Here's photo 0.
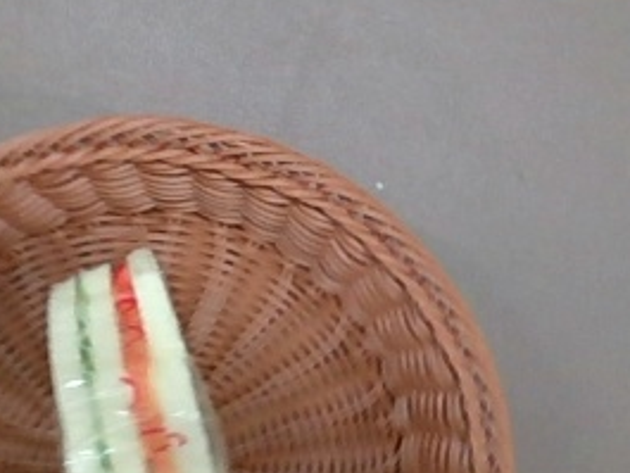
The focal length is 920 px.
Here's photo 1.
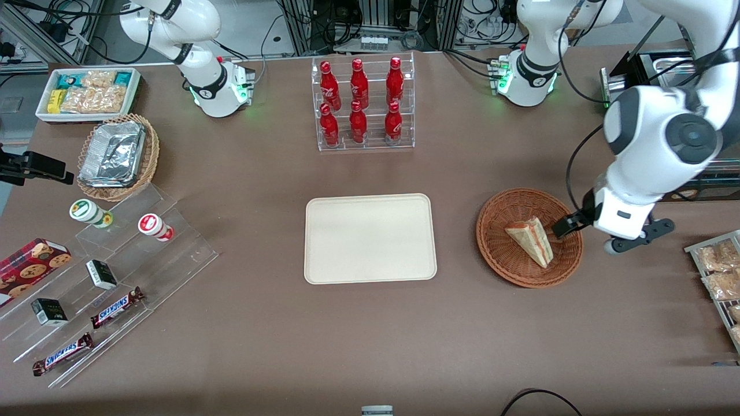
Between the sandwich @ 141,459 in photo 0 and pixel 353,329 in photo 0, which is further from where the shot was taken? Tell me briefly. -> Pixel 353,329 in photo 0 is more distant.
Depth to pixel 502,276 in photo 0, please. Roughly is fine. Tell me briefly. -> Close to 418 mm.
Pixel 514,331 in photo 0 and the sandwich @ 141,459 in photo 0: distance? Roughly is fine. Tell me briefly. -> About 187 mm.
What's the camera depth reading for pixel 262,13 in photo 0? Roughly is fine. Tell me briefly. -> Estimated at 397 mm.
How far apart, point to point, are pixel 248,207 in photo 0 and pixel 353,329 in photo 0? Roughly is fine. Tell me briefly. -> Roughly 72 mm.
